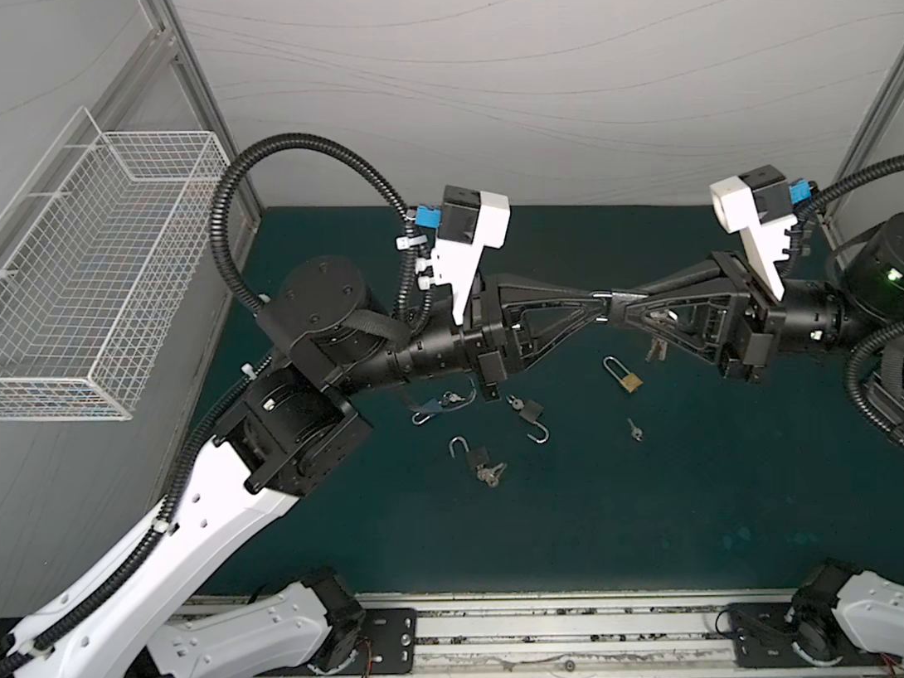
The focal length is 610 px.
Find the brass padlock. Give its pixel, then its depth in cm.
(630, 382), 98.0 cm
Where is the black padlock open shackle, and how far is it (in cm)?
(532, 409), 95.0 cm
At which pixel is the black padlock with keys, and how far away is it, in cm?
(491, 472), 88.5 cm
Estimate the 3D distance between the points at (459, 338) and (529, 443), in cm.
53.0
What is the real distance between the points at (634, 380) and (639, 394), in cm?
2.3
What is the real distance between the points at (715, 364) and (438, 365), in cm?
20.8
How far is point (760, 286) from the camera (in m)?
0.45
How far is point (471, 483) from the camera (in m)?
0.89
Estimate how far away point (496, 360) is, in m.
0.42
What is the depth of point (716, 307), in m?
0.44
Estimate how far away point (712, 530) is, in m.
0.84
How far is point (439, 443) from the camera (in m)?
0.92
